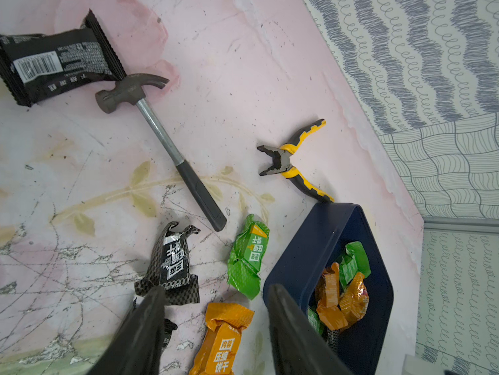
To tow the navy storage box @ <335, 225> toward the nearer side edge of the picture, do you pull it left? No
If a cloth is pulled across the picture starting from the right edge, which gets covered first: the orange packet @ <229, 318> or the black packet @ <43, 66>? The orange packet
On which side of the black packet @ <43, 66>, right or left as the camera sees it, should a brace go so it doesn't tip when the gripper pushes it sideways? Left
